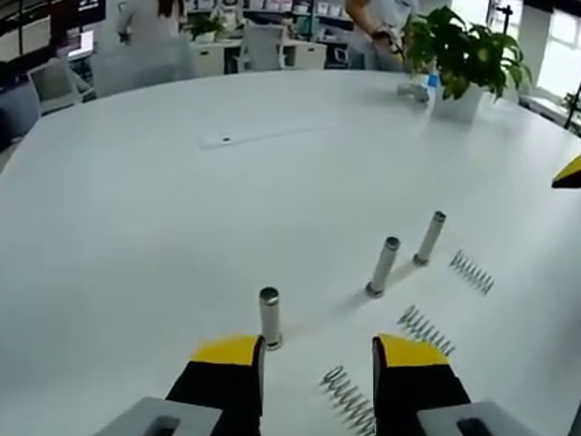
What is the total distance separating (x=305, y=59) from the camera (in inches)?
110.98

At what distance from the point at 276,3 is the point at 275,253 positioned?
566.4 centimetres

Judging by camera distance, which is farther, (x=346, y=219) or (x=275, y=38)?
(x=275, y=38)

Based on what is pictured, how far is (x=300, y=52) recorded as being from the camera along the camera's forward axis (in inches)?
108.76

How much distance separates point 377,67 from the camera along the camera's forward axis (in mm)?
1369

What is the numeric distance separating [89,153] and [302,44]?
294.0 centimetres

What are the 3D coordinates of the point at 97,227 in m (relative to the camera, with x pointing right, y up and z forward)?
(-0.222, -0.013, 0.279)

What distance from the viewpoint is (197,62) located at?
2.320 metres

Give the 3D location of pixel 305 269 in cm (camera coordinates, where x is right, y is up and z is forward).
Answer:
(1.3, -4.6, 25.3)

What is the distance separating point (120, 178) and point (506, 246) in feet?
1.707

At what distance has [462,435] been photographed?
4.5cm

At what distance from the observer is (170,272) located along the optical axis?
24.2 cm

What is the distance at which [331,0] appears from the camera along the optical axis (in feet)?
14.270

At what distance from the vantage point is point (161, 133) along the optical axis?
1.620 ft

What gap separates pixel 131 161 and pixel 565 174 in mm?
562

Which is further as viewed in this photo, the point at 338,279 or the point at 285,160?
the point at 285,160

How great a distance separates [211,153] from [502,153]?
63.4 centimetres

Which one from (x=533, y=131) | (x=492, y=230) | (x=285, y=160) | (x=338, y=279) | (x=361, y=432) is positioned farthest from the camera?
(x=533, y=131)

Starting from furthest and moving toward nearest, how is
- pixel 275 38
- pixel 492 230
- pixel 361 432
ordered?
pixel 275 38
pixel 492 230
pixel 361 432

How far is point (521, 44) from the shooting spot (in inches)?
123.52

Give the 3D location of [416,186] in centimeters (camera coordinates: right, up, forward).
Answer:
(17.6, 4.4, 37.8)

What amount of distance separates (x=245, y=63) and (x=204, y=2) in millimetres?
2854

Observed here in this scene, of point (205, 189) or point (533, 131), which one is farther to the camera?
point (533, 131)
